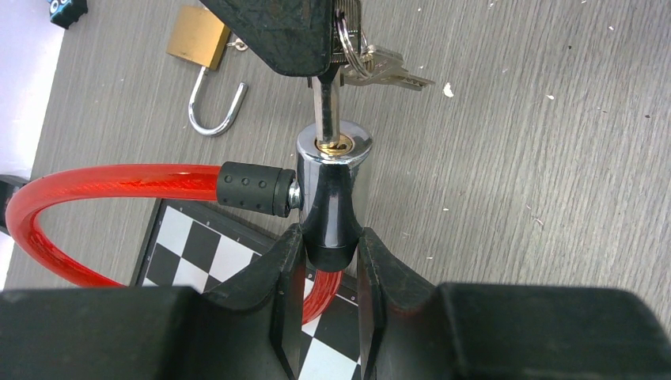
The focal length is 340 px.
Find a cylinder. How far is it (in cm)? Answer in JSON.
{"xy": [334, 172], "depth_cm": 10.0}
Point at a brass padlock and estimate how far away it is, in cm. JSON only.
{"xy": [201, 33], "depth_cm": 32.4}
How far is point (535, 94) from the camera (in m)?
0.22
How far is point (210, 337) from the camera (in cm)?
4.5
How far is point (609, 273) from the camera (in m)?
0.19
